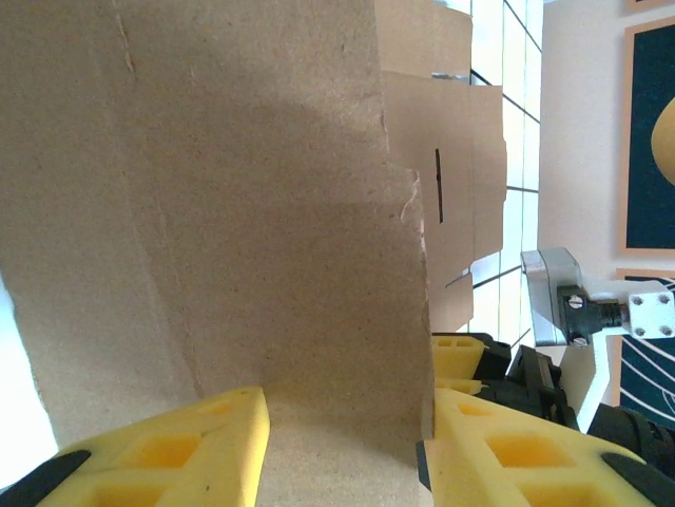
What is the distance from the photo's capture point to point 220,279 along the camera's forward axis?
0.289 ft

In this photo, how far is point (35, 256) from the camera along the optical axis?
0.101 metres

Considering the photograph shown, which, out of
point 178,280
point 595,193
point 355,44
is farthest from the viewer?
point 595,193

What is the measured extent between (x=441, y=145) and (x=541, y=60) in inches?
17.46

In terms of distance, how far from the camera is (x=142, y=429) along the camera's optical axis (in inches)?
2.82

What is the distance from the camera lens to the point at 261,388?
94 mm

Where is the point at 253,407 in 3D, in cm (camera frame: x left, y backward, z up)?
(1.6, -8.3, -3.0)

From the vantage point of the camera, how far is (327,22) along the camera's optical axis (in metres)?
0.070

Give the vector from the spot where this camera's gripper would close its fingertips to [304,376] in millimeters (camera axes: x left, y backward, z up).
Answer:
(8, 4, 8)

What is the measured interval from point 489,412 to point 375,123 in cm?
5.7

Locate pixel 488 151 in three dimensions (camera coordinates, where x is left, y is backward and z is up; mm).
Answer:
(-155, -420, 105)

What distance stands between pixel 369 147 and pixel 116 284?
66 millimetres

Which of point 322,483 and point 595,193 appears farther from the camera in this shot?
point 595,193

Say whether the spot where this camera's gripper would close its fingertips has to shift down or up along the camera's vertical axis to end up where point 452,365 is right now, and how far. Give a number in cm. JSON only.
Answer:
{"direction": "down", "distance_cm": 3.0}

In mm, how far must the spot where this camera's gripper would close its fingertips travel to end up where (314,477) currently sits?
19

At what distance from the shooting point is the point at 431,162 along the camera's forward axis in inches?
12.43

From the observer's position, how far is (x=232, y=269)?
8.7cm

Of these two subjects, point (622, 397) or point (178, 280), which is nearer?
point (178, 280)

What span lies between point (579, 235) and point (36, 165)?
0.706 metres

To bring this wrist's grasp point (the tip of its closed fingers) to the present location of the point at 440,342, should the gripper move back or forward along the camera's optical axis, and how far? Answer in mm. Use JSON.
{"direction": "forward", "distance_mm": 159}

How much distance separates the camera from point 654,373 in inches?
23.77

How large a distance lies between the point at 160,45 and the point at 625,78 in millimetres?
726

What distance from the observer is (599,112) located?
61.9 centimetres

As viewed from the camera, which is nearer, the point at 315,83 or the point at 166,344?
the point at 315,83

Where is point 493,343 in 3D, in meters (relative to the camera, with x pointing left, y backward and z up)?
(-0.094, -0.249, -0.053)

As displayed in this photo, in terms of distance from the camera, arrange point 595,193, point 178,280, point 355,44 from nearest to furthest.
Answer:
point 355,44 → point 178,280 → point 595,193

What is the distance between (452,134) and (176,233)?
1.003 feet
